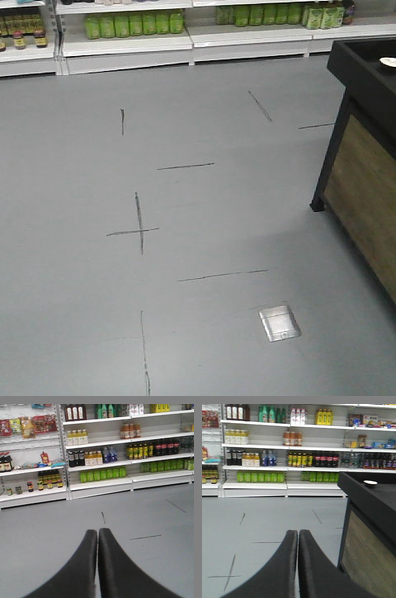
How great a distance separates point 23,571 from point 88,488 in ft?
4.846

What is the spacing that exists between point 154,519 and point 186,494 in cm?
82.1

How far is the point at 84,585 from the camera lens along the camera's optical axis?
0.212 ft

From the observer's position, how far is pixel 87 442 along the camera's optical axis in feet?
8.702

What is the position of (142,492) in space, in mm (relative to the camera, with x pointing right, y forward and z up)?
(630, 2764, 115)

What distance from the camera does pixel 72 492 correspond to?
272.6 centimetres

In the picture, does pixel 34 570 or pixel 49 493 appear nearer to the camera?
pixel 34 570

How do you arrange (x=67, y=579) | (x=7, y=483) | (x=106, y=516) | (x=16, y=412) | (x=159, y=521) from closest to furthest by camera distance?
1. (x=67, y=579)
2. (x=159, y=521)
3. (x=106, y=516)
4. (x=16, y=412)
5. (x=7, y=483)

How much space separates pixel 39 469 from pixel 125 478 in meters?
1.208

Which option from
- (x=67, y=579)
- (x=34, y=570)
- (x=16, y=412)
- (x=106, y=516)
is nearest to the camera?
(x=67, y=579)

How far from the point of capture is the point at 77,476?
3.036 meters

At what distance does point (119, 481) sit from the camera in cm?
282.2

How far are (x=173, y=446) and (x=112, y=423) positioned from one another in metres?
0.954

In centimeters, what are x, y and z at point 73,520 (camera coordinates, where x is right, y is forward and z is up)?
(-25.6, 217.7, -21.7)

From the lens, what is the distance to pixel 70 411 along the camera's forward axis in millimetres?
2456

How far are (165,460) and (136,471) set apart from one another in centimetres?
46.5

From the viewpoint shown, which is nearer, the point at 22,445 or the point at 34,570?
the point at 34,570

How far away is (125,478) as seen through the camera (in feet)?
9.612

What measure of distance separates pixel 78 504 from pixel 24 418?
1348mm

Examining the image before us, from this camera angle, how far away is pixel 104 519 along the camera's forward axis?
2.153 metres

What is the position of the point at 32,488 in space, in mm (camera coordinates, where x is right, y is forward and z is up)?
(-880, 2753, 164)

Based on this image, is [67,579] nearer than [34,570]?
Yes

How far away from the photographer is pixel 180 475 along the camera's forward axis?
2.880m
